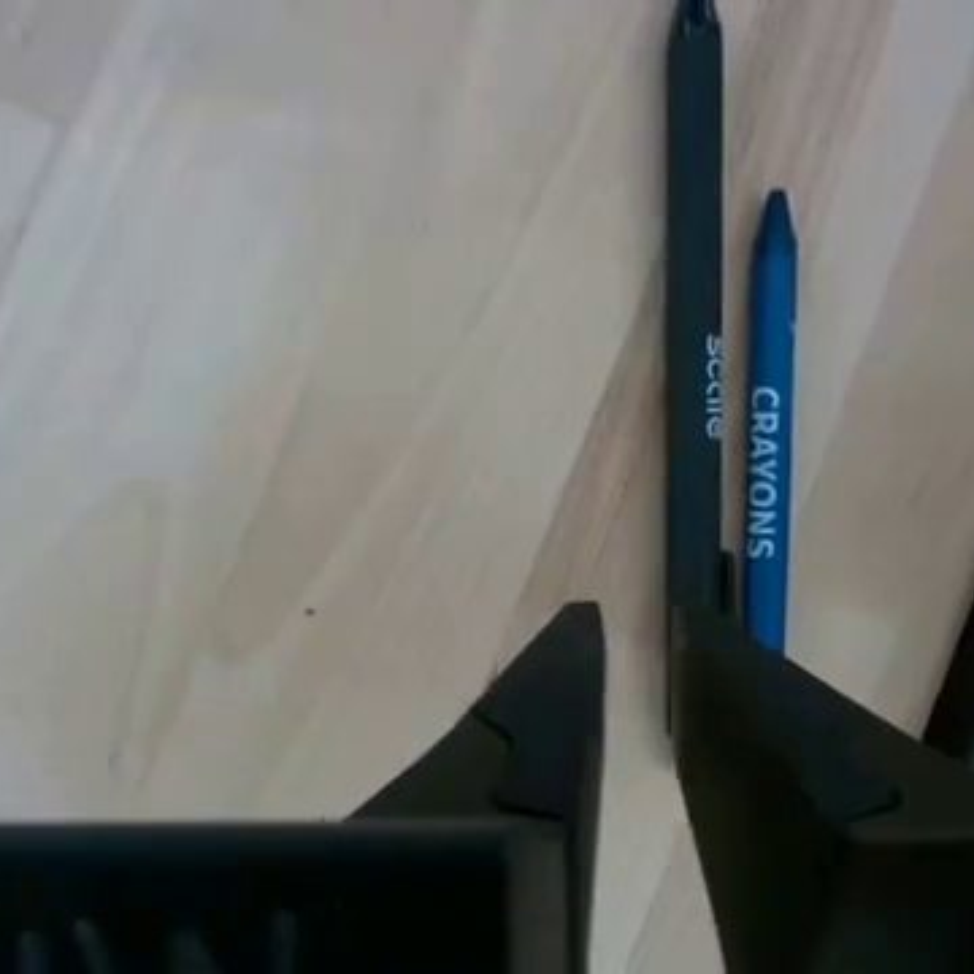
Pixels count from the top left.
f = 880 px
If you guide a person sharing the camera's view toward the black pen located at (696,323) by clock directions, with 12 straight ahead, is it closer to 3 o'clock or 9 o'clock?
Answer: 3 o'clock
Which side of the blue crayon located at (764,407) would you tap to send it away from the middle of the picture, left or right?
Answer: left
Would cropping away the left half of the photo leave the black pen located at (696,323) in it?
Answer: yes
